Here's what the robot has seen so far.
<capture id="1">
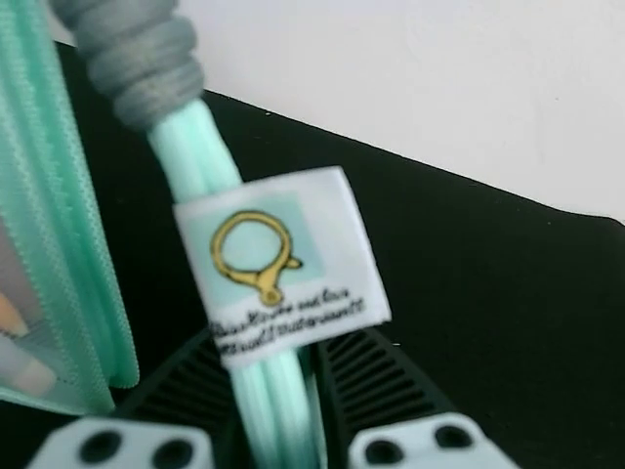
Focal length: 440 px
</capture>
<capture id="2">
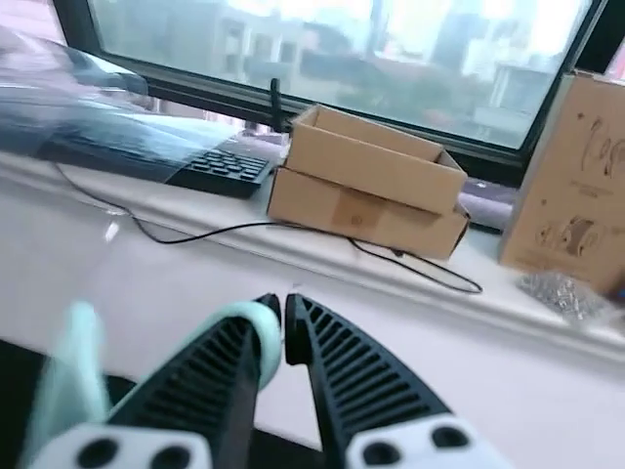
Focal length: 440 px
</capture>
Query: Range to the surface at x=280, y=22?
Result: Looks like 742 millimeters.
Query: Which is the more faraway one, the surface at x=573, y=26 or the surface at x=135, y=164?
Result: The surface at x=573, y=26 lies farther out.
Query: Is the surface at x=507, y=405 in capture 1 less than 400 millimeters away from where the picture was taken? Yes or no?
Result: yes
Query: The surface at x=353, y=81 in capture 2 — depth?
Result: Approximately 771 millimeters.
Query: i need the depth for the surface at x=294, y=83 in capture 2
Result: Maybe 789 millimeters.
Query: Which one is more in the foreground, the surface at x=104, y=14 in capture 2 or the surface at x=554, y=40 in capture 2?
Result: The surface at x=554, y=40 in capture 2 is closest.
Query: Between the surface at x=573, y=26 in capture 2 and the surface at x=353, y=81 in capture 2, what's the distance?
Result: Roughly 348 millimeters.
